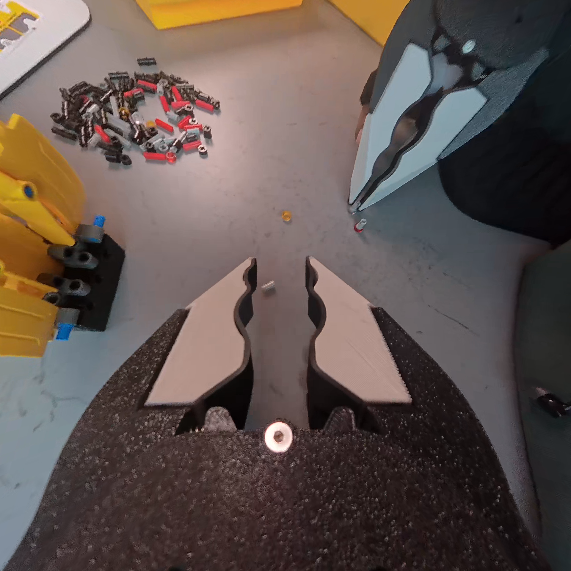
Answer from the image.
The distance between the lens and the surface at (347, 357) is 8 cm.
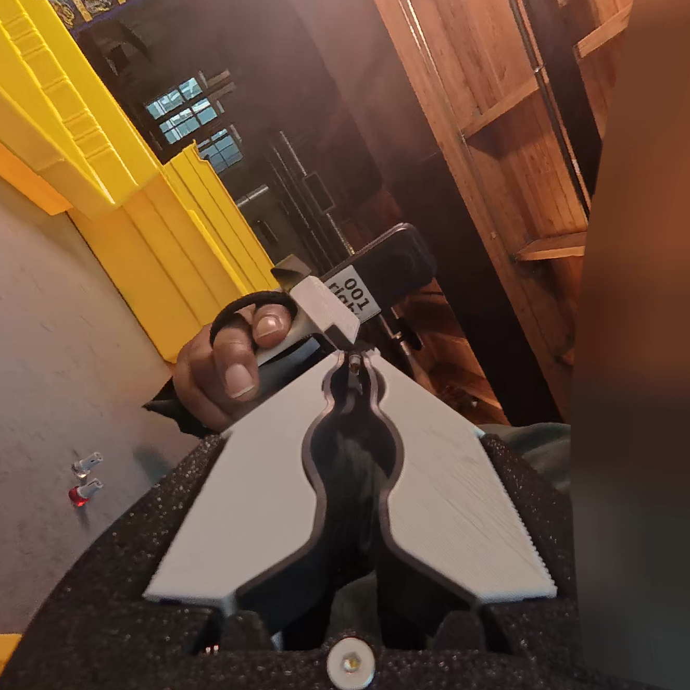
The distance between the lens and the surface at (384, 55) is 418 cm.
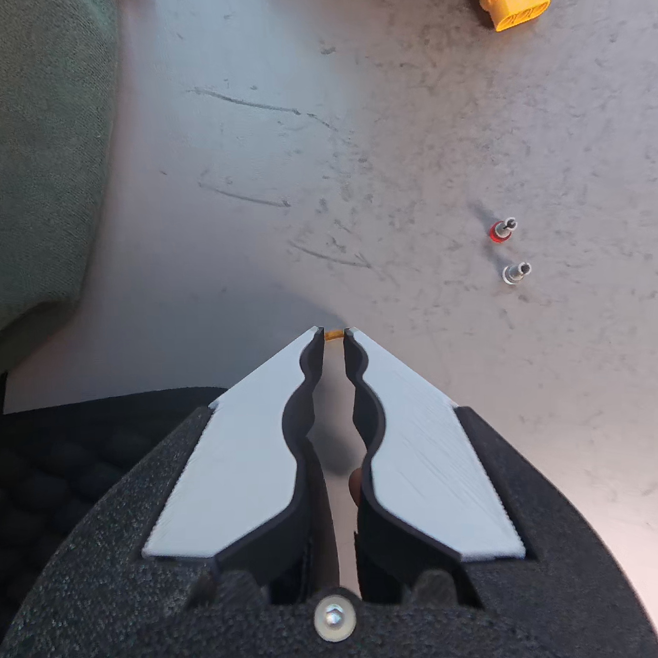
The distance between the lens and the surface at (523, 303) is 16 cm.
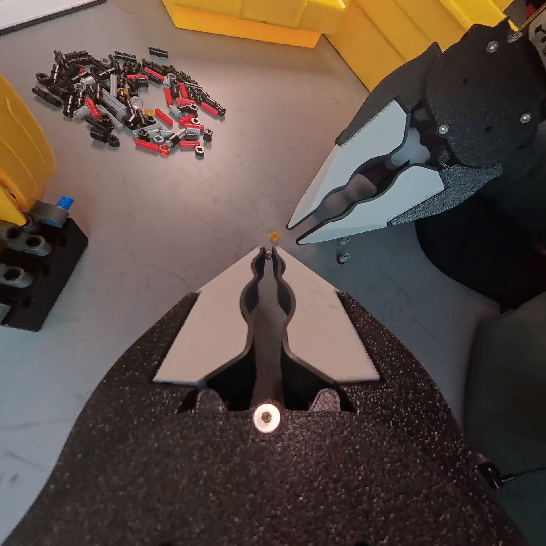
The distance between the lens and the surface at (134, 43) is 21 cm.
